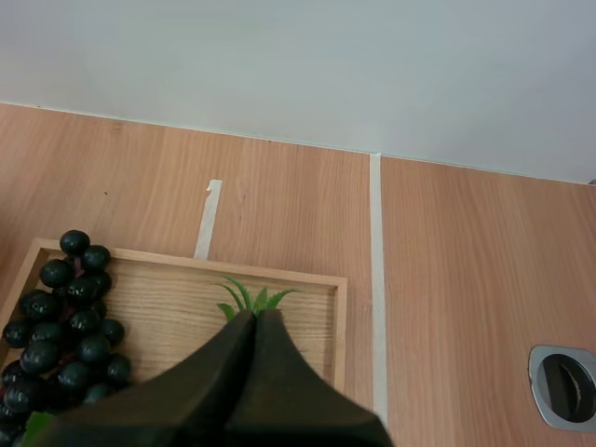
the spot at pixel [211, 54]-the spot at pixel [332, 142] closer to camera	the spot at pixel [211, 54]
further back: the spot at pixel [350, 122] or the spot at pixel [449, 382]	the spot at pixel [350, 122]
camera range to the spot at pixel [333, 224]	36 centimetres
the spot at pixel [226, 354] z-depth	8 centimetres
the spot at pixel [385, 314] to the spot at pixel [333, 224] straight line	10 centimetres
